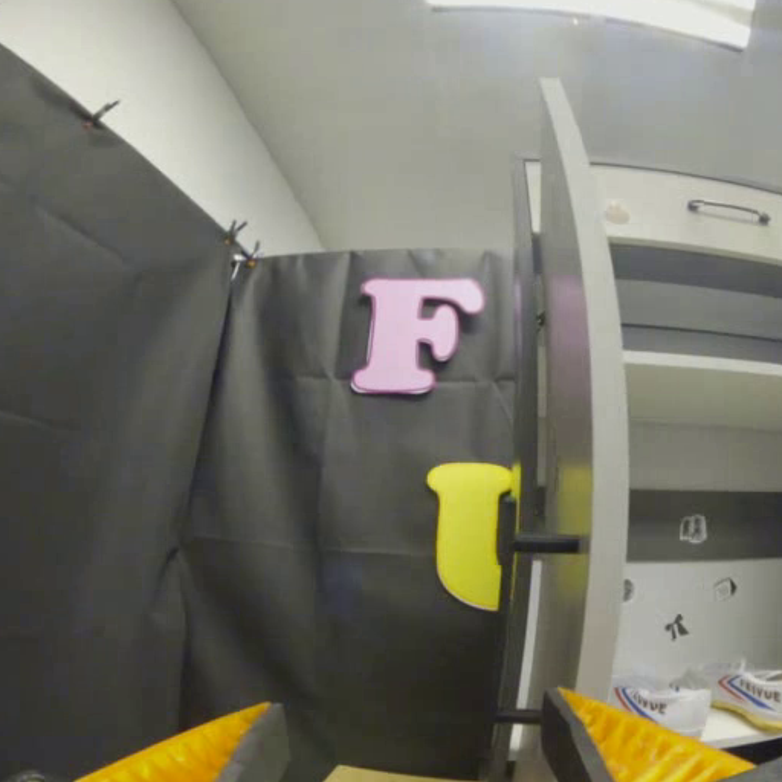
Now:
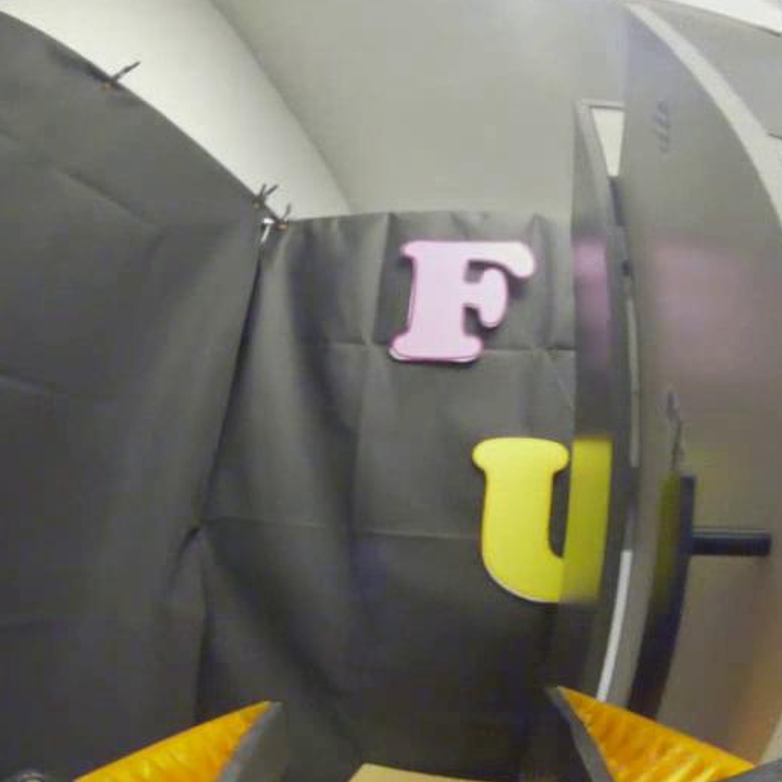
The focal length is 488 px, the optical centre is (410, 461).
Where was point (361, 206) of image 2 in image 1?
[329, 242]
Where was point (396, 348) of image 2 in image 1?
[356, 382]
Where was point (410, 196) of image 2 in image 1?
[373, 233]
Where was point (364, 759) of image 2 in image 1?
[336, 760]
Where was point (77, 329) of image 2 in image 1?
[66, 365]
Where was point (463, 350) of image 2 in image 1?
[417, 383]
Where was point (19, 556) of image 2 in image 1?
[18, 572]
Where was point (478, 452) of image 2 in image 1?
[432, 477]
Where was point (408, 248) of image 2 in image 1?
[367, 286]
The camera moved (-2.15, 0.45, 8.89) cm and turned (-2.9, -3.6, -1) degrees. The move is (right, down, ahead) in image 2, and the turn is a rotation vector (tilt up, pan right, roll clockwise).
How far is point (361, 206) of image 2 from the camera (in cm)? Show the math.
Same point in image 1: (329, 242)
Lens distortion: too large to triangulate
Estimated depth: about 278.3 cm
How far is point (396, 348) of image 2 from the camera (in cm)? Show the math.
Same point in image 1: (356, 382)
Lens distortion: too large to triangulate
Estimated depth: about 96.4 cm
